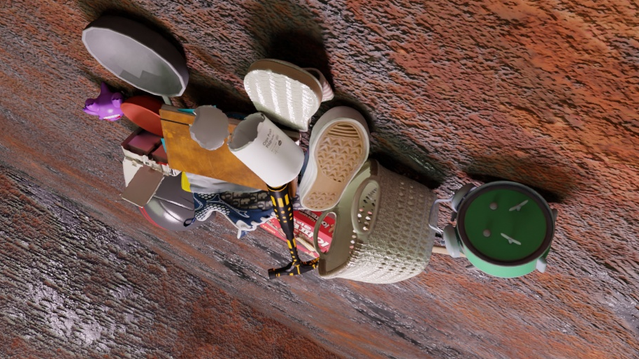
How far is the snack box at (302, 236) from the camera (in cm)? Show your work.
Edges: (260, 227), (332, 235)
Physical span across the view ≈ 14.5 cm
Apparent span = √((332 - 260)² + (235 - 227)²) = 72 px
Focal length ≈ 640 px
Distance = focal length × physical span / apparent span = 640 × 14.5 / 72 = 128.9 cm
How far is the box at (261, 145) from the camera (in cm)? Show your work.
Edges: (237, 124), (296, 177)
Physical span across the view ≈ 11.9 cm
Apparent span = √((296 - 237)² + (177 - 124)²) = 79 px
Distance = focal length × physical span / apparent span = 640 × 11.9 / 79 = 96.4 cm
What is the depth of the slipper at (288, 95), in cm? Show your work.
Edges: (248, 68), (331, 99)
Physical span across the view ≈ 12.1 cm
Apparent span = √((331 - 248)² + (99 - 68)²) = 89 px
Distance = focal length × physical span / apparent span = 640 × 12.1 / 89 = 87.0 cm
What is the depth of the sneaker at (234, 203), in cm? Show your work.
Edges: (182, 182), (272, 204)
Physical span across the view ≈ 17.2 cm
Apparent span = √((272 - 182)² + (204 - 182)²) = 93 px
Distance = focal length × physical span / apparent span = 640 × 17.2 / 93 = 118.4 cm
